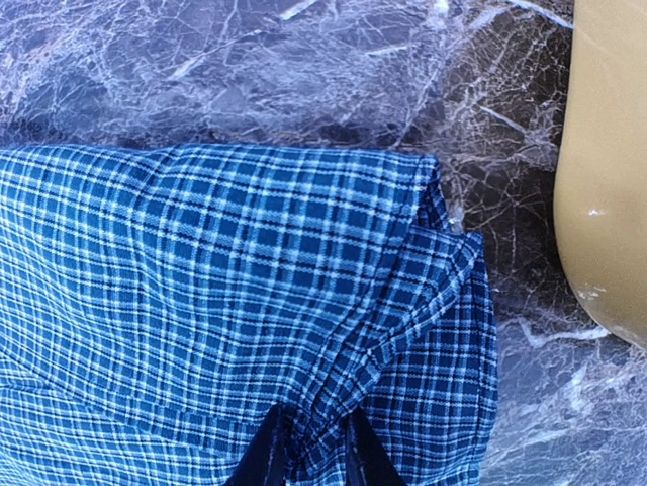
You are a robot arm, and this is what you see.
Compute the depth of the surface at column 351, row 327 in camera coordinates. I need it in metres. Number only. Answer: 0.08
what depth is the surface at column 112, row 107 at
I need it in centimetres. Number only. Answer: 9
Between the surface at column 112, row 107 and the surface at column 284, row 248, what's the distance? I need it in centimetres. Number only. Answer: 8
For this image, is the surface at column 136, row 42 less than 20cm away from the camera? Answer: Yes
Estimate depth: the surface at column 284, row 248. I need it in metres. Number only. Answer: 0.07
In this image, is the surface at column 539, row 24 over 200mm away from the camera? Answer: No
